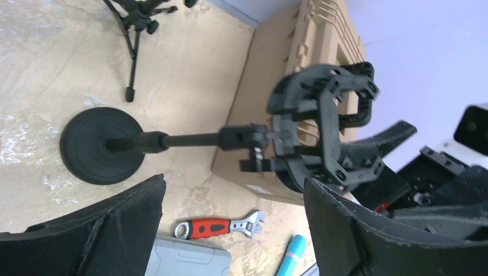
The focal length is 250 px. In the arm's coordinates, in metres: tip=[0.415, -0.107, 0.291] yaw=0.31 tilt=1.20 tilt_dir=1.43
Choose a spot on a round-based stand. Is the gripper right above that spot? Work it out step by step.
Round-based stand: at (102, 167)
Where the gripper would land: (85, 178)
Offset right in the picture: about 0.018 m
Offset up in the picture: about 0.015 m
Picture right, in the arm's axes = (cos(yaw), sin(yaw)) = (cos(0.31), sin(0.31)) = (0.952, 0.305)
Picture up, in the arm's axes = (-sin(yaw), cos(yaw)) = (-0.305, 0.952)
Move = offset right * picture right + offset up * picture up = 0.018 * (0.952, 0.305) + 0.015 * (-0.305, 0.952) = (0.013, 0.020) m
Goal = tip + move = (0.415, -0.107) + (0.013, 0.020) = (0.428, -0.087) m
Length of the move = sqrt(0.013^2 + 0.020^2) = 0.024 m
Lined up (within 0.02 m)? 0.024 >= 0.02, so no
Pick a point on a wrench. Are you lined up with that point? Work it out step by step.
Wrench: at (202, 228)
Where the gripper would land: (85, 178)
Offset right in the picture: about 0.199 m
Offset up in the picture: about -0.090 m
Picture right, in the arm's axes = (cos(yaw), sin(yaw)) = (cos(0.31), sin(0.31)) = (0.952, 0.305)
Picture up, in the arm's axes = (-sin(yaw), cos(yaw)) = (-0.305, 0.952)
Move = offset right * picture right + offset up * picture up = 0.199 * (0.952, 0.305) + (-0.090) * (-0.305, 0.952) = (0.217, -0.025) m
Goal = tip + move = (0.415, -0.107) + (0.217, -0.025) = (0.632, -0.132) m
Length of the move = sqrt(0.217^2 + (-0.025)^2) = 0.218 m
Lined up (within 0.02 m)? 0.218 >= 0.02, so no
